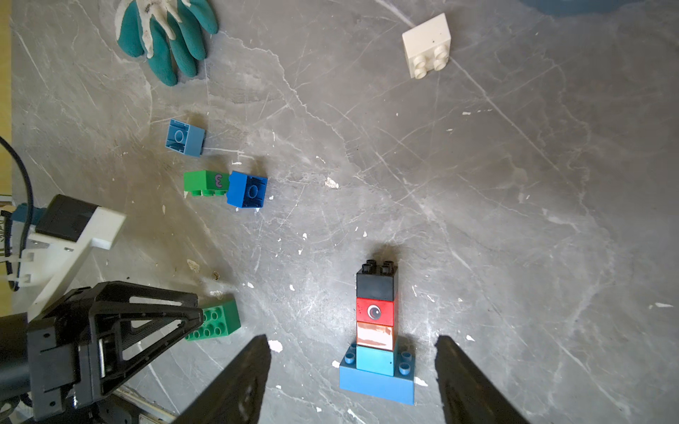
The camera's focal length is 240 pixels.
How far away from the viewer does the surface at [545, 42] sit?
Around 185 millimeters.
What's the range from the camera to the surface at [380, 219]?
Around 229 millimeters.
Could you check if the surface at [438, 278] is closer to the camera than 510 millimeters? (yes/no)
Yes.
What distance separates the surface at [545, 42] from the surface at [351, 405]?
Around 347 millimeters.
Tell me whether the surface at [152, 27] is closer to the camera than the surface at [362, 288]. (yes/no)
No.
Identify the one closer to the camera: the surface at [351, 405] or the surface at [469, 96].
The surface at [469, 96].
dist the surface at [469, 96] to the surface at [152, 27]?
Around 355 millimeters.
